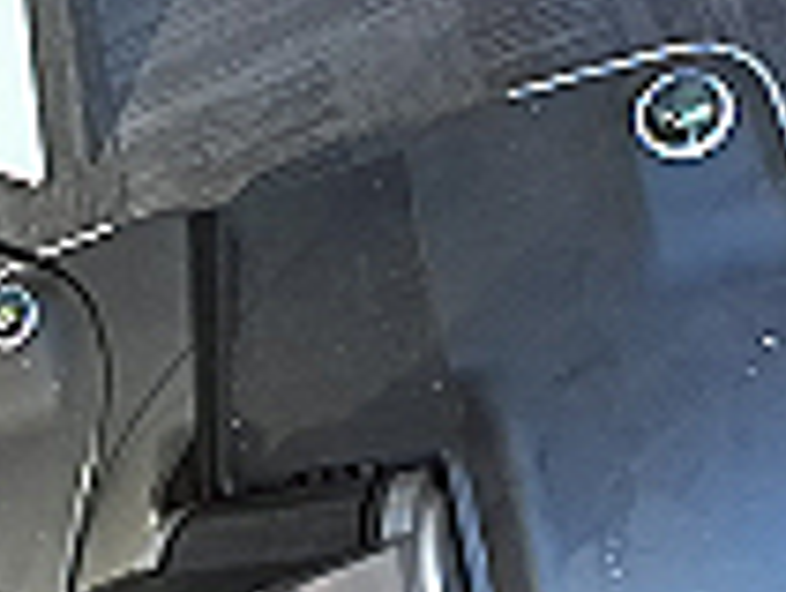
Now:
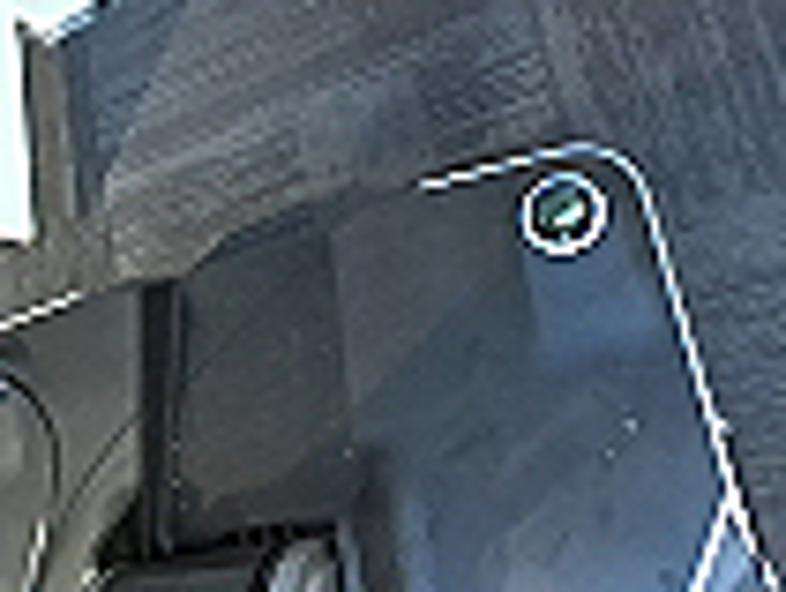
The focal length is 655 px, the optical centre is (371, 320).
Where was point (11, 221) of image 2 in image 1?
[19, 158]
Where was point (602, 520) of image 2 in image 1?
[742, 444]
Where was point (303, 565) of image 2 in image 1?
[414, 497]
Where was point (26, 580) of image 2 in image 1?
[71, 529]
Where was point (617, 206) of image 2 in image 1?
[745, 103]
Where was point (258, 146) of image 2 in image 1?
[287, 81]
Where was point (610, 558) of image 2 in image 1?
[752, 484]
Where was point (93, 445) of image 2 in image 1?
[145, 379]
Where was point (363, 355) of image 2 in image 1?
[451, 277]
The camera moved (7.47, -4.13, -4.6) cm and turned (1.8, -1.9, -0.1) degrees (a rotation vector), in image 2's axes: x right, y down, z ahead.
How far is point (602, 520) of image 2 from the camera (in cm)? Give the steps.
In image 1: (742, 444)
Lens distortion: small
With the camera's turn undone = (742, 444) rotated by (-1.8, 1.9, 0.1) degrees = (774, 469)
Shift in x = 774 - 602 = 172 px
Pixels from centre = 774 - 371 = 403 px
Depth = (focal length * move right - pixels from centre * move ahead) / shift = (655 * 7.47 - 403 * (-4.6)) / 172 = (4892.85 - (-1853.8)) / 172 = 6746.65 / 172 = 39.2 cm
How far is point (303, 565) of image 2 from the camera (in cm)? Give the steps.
In image 1: (414, 497)
Lens distortion: small
With the camera's turn undone = (414, 497) rotated by (-1.8, 1.9, 0.1) degrees = (436, 520)
Shift in x = 436 - 303 = 133 px
Pixels from centre = 436 - 371 = 65 px
Depth = (focal length * move right - pixels from centre * move ahead) / shift = (655 * 7.47 - 65 * (-4.6)) / 133 = (4892.85 - (-299)) / 133 = 5191.85 / 133 = 39.0 cm
